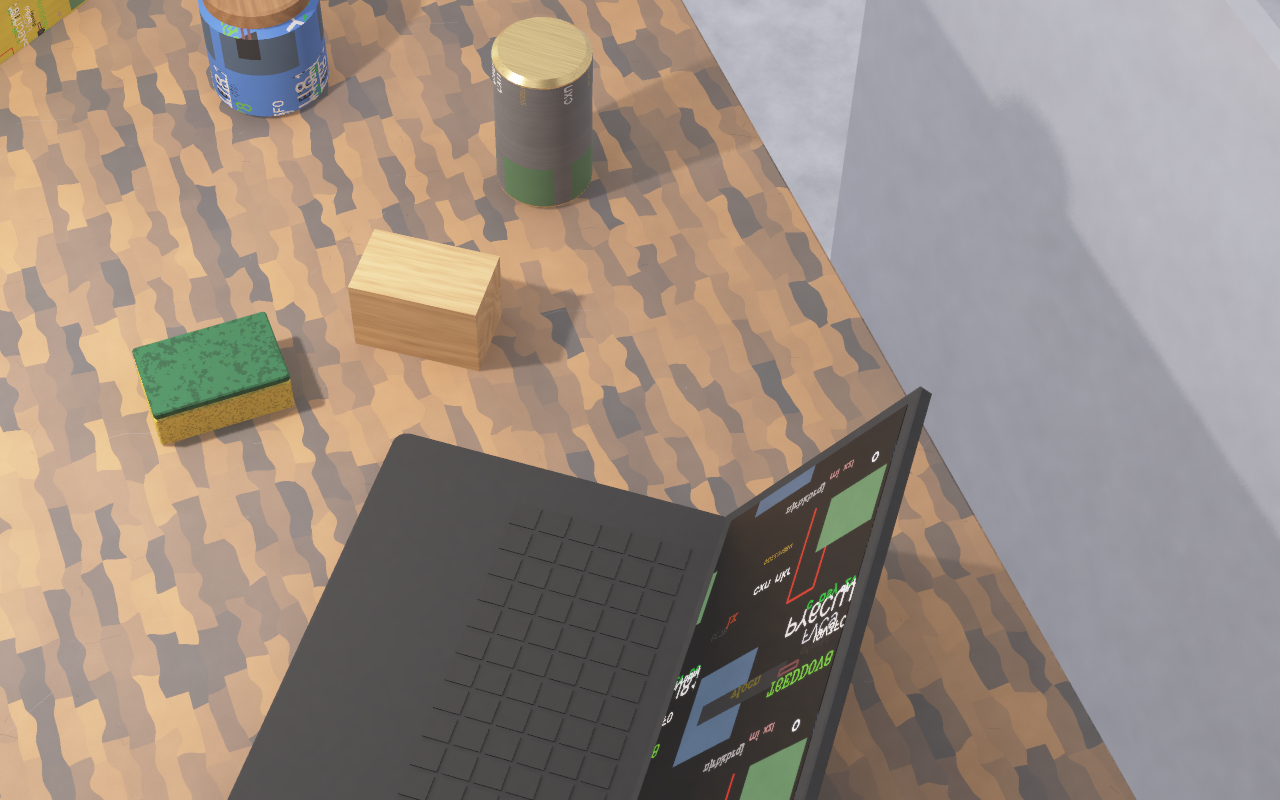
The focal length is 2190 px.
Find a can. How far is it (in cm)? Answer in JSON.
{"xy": [543, 111], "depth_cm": 142.3}
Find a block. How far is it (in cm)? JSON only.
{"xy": [426, 299], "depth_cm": 137.8}
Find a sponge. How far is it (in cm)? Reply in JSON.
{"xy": [213, 377], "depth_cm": 136.7}
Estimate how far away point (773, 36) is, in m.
2.709
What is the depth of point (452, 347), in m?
1.403
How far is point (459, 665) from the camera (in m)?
1.271
